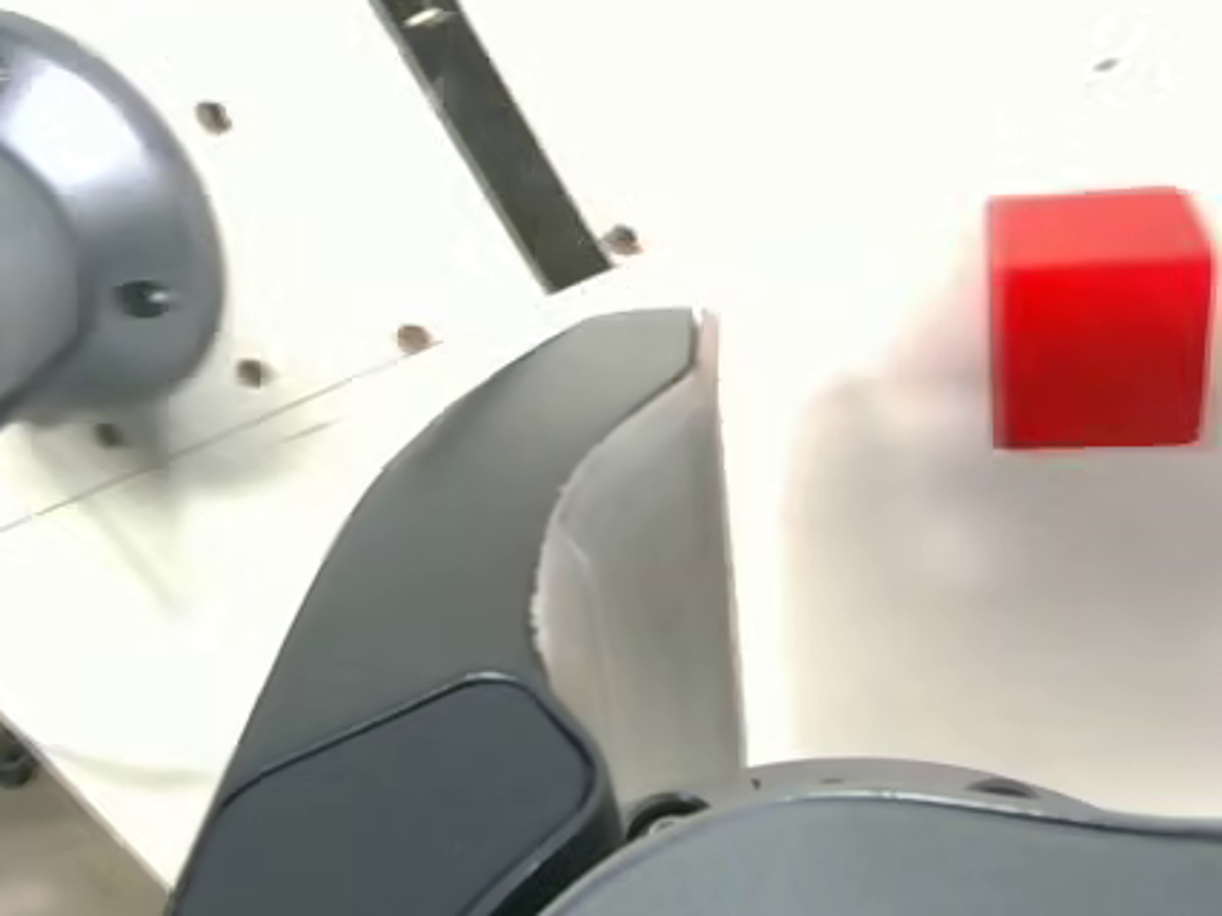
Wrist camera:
To grasp the red cube, what opening width is needed? Round it. Around 4 cm.
depth from camera for the red cube
Round it. Around 20 cm.
